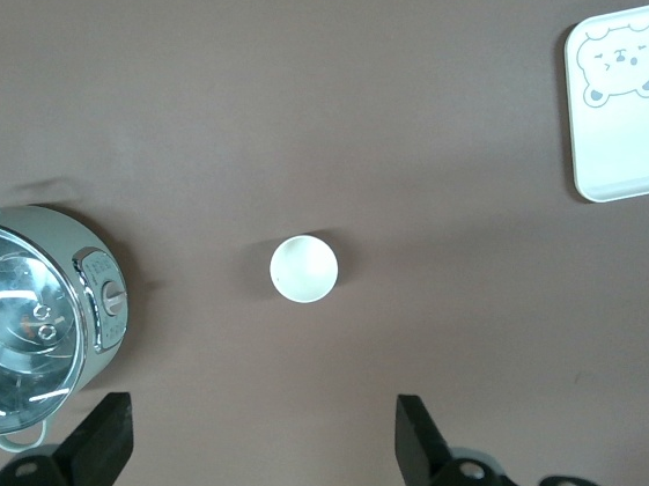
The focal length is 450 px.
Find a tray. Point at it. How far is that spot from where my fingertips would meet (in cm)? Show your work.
Where the fingertips would meet: at (263, 418), depth ≈ 16.4 cm
Tray: at (610, 48), depth ≈ 53.7 cm
Ahead = object depth - fingertip depth = 53.7 - 16.4 = 37.3 cm
Right of the fingertips ≈ 39.5 cm
Down from the fingertips ≈ -30.5 cm
Distance = √(ahead² + right² + down²) = √(37.3² + 39.5² + (-30.5)²) = 62.3 cm
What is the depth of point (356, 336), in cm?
60.7
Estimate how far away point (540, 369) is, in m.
0.610
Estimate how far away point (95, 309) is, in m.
0.490
